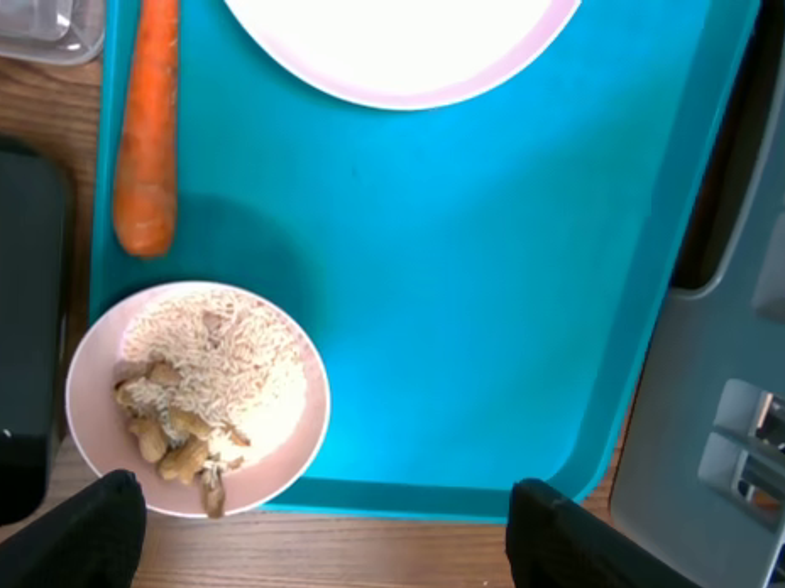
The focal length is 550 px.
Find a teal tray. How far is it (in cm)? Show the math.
Location: (455, 234)
Endpoints: (92, 261), (674, 261)
Size in pixels = 674 − 92 = 582 px
Actual size ≈ 30.5 cm
Depth = focal length × actual size ÷ size in pixels = 550 × 30.5 ÷ 582 = 28.8 cm
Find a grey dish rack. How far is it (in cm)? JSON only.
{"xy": [741, 482], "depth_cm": 27.4}
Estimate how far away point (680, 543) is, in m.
0.298
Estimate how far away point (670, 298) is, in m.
0.314
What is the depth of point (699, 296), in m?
0.295
